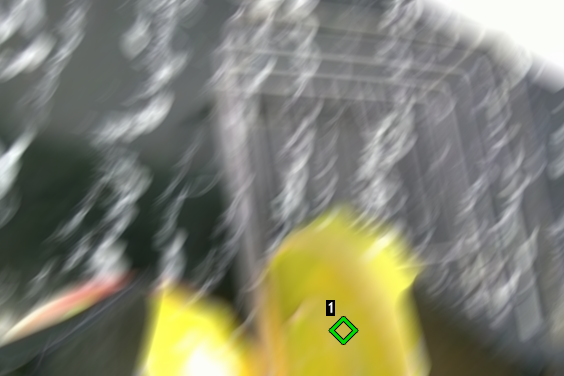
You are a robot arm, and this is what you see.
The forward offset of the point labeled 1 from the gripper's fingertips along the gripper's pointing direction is 35 millimeters.
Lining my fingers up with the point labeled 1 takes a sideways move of 32 millimeters right.
